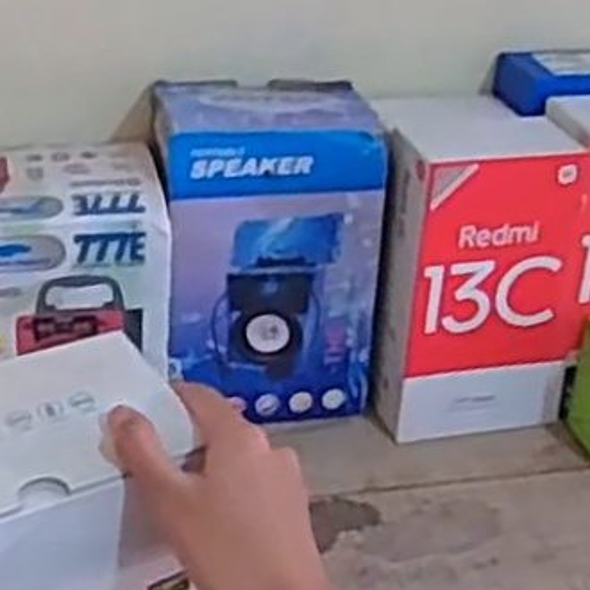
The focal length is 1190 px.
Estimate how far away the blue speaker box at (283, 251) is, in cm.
69.5
